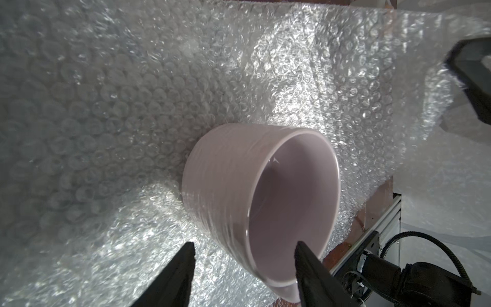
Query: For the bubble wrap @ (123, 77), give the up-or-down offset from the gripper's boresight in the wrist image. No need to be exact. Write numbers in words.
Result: up: seventy-eight millimetres
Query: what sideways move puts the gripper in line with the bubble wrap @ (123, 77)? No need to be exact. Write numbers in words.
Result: left: eighty-four millimetres
